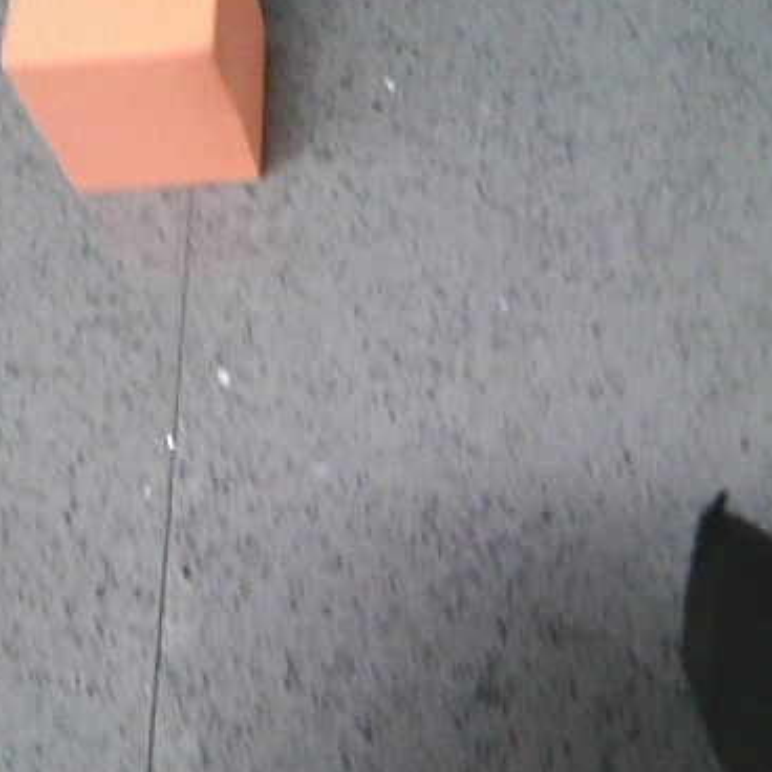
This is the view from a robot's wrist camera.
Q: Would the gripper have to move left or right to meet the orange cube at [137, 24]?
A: Left.
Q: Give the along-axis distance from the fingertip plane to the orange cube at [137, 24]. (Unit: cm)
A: 19.3 cm.
